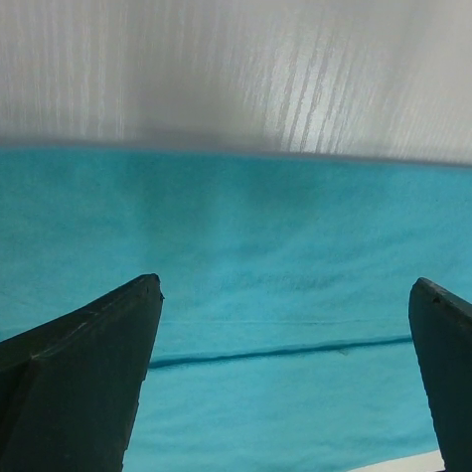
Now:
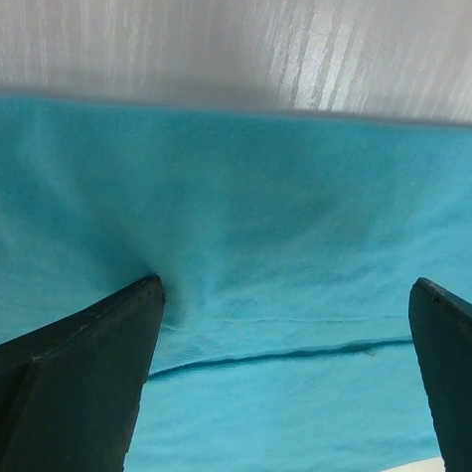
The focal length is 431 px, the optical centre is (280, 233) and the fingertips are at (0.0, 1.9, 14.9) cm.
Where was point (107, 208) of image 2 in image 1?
[125, 226]
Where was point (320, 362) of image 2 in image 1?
[300, 359]
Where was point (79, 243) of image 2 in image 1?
[99, 254]
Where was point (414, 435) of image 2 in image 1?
[389, 433]
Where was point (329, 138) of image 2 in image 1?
[300, 173]
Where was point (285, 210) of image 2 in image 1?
[267, 229]
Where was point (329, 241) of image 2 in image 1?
[304, 255]
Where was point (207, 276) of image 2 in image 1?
[202, 282]
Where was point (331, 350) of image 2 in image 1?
[309, 348]
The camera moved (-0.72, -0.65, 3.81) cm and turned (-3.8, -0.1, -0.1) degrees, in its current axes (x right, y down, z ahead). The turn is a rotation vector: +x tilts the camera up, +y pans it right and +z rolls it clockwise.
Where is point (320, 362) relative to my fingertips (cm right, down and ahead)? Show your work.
In image 1: (300, 359)
Lens distortion: small
Without the rotation = (300, 359) rotated by (3.8, 0.1, 0.1) degrees = (300, 329)
Parallax in y = 329 - 362 = -33 px
Pixels from centre = 329 - 233 = 96 px
Depth = (focal length × move down - pixels from centre × move ahead) / parallax = (431 × (-0.65) - 96 × 3.81) / (-33) = (-280.15 - 365.76) / (-33) = -645.91 / (-33) = 19.6 cm
Right of the camera = (x - centre x) × depth / focal length = (320 - 280) × 19.6 / 431 = 1.8 cm
Down from the camera = (y - centre y) × depth / focal length = (362 - 233) × 19.6 / 431 = 5.9 cm
Offset = (right, down, depth) - fingertips = (1.8, 5.9, 19.6) - (0.0, 1.9, 14.9) = (1.8, 4.0, 4.7) cm
Between the fingers? no
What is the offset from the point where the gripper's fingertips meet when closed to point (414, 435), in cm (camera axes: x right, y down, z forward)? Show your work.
In image 1: (389, 433)
Lens distortion: small
Without the rotation = (389, 433) rotated by (3.8, 0.1, 0.1) degrees = (386, 400)
Parallax in y = 400 - 435 = -35 px
Pixels from centre = 400 - 233 = 167 px
Depth = (focal length × move down - pixels from centre × move ahead) / parallax = (431 × (-0.65) - 167 × 3.81) / (-35) = (-280.15 - 636.27) / (-35) = -916.42 / (-35) = 26.2 cm
Right of the camera = (x - centre x) × depth / focal length = (414 - 280) × 26.2 / 431 = 8.1 cm
Down from the camera = (y - centre y) × depth / focal length = (435 - 233) × 26.2 / 431 = 12.3 cm
Offset = (right, down, depth) - fingertips = (8.1, 12.3, 26.2) - (0.0, 1.9, 14.9) = (8.1, 10.4, 11.3) cm
Between the fingers? no
